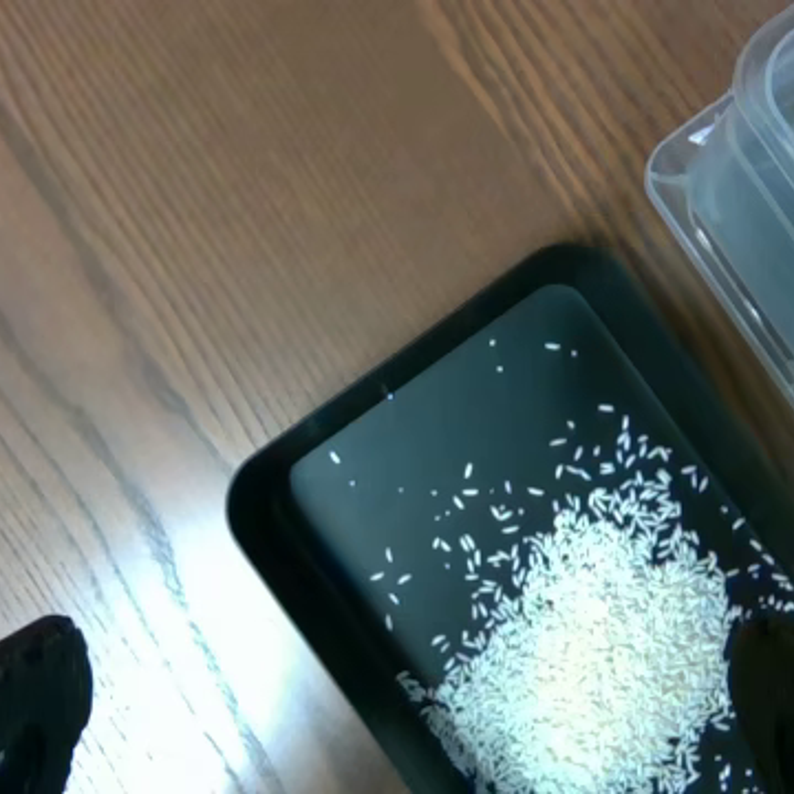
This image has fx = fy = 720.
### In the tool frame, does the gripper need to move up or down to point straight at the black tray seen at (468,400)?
down

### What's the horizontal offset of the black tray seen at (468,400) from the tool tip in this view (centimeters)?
3.0 centimetres to the right

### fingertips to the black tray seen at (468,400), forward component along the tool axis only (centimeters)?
21.8 centimetres

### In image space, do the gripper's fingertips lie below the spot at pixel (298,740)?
no

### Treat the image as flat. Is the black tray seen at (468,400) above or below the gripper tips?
above

